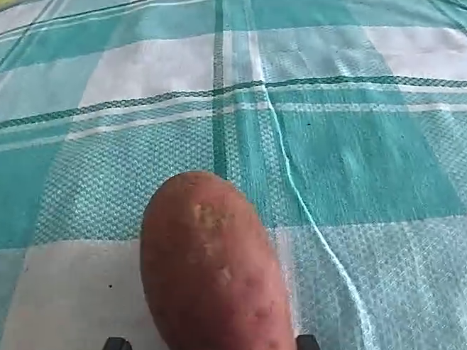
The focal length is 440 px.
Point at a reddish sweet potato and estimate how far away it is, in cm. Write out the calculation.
Position in the image: (214, 288)
Edges: (169, 347), (288, 302)
Size in the image = √((288 - 169)² + (347 - 302)²) = 127 px
True size ≈ 3.1 cm
Distance = focal length · true size / size in the image = 440 · 3.1 / 127 = 10.7 cm
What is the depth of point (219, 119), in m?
0.201
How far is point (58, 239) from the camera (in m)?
0.167
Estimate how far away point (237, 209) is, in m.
0.115
